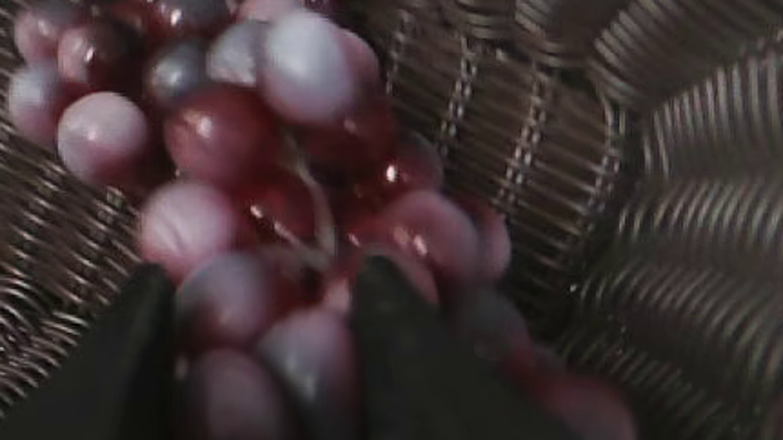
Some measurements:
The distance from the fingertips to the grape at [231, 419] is 2.0 cm.
